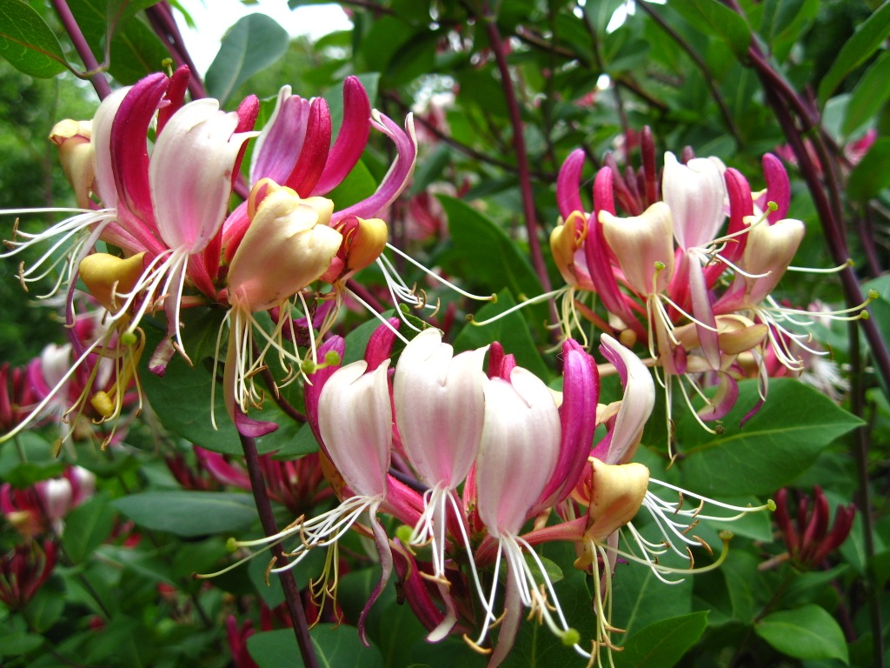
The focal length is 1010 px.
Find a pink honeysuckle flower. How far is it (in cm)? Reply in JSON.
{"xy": [353, 464], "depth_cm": 13.3}
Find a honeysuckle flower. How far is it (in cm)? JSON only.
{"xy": [270, 284], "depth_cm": 13.3}
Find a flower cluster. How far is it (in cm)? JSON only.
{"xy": [687, 270], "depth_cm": 17.5}
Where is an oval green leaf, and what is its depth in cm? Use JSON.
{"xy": [759, 441], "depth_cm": 18.5}
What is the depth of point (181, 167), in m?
0.131
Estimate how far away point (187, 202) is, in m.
0.133
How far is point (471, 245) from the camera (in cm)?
22.4
